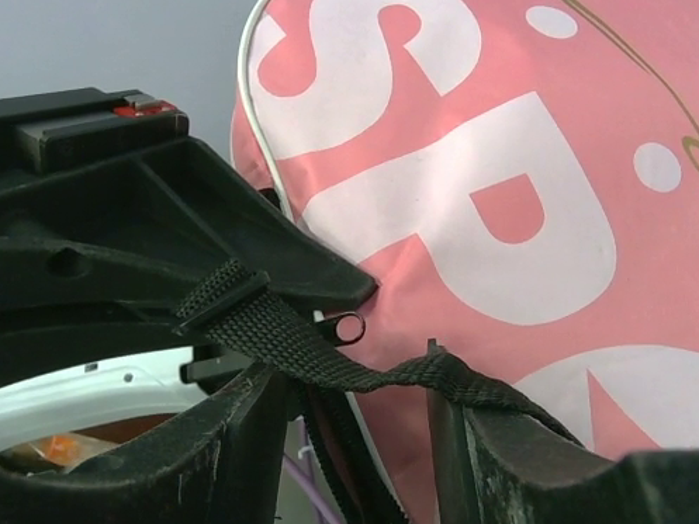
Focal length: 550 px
In this image, pixel <549, 218> is behind pixel <387, 460> by roughly 3.8 centimeters.
Pixel <172, 63> is farther from the camera than pixel <86, 299> by 38.8 centimeters.
By my estimate, pixel <613, 368> is 15.3 centimeters from the camera.
The depth of pixel <121, 225> is 15.6 centimeters.
From the lens, pixel <54, 202> is about 14.3 centimeters away.
